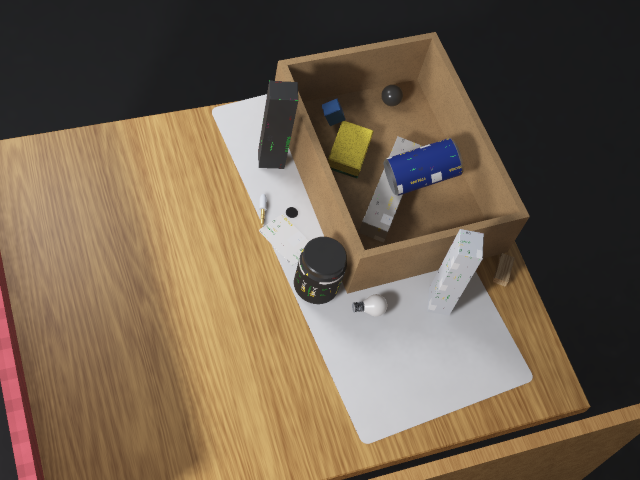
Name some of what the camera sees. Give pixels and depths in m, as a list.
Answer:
- sponge (350, 149): 1.766 m
- block (503, 269): 1.711 m

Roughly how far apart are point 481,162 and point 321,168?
29.2 cm

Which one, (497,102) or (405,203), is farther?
(497,102)

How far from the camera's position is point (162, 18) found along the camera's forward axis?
2.951m

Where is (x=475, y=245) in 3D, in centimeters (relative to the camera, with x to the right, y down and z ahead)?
(23.2, 0.8, 150.9)

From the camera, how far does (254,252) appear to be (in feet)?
5.498

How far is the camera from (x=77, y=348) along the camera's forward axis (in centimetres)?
154.8

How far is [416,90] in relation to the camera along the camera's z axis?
189.3cm

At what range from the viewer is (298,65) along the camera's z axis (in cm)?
174.0

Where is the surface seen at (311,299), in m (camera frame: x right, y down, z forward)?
(-0.014, 0.096, 1.624)

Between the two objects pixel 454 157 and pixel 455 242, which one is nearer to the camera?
pixel 455 242

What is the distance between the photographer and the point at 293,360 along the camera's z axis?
1.590m

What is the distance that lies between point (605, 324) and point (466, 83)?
82.9 centimetres

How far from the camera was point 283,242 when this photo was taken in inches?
66.57

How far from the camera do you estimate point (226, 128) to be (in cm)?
179.1

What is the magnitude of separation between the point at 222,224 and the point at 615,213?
4.974 ft

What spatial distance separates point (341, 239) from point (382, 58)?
38.1 centimetres

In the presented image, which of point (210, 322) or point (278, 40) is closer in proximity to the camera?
point (210, 322)
